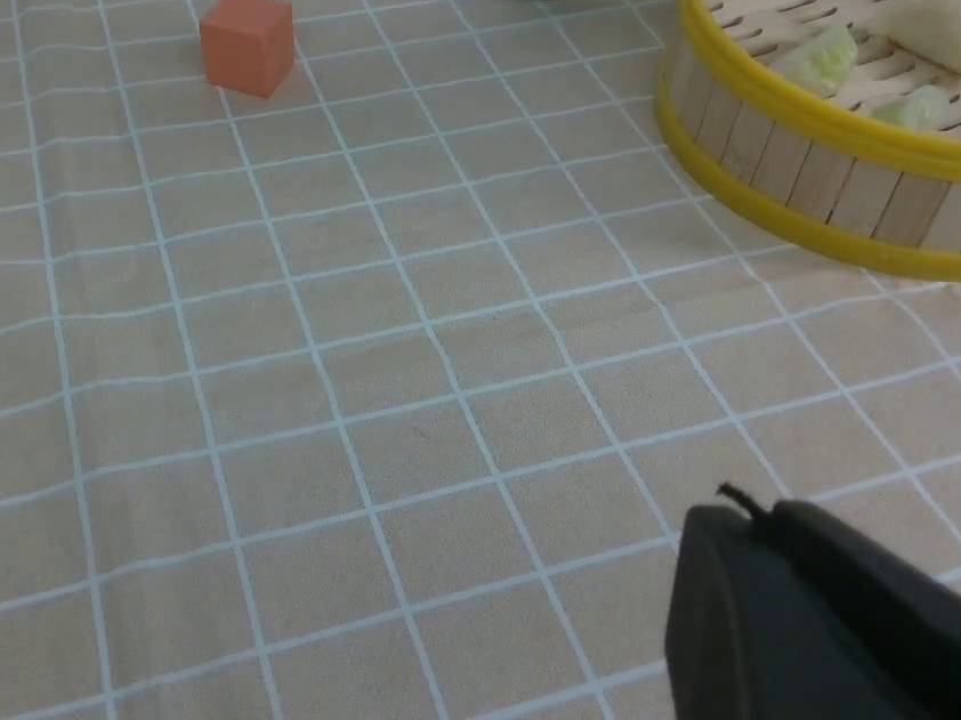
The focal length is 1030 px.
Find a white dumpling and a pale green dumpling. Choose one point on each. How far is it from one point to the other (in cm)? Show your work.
White dumpling: pixel (927, 19), depth ≈ 49.1 cm
Pale green dumpling: pixel (816, 65), depth ≈ 48.1 cm
Offset across the image ≈ 6.2 cm
Depth offset = 49.1 - 48.1 = 1.0 cm
Total distance = √(offset across the image² + depth offset²) = √(6.2² + 1.0²) = 6.3 cm
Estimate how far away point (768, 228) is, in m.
0.465
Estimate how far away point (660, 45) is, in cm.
57.3
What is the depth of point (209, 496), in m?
0.360
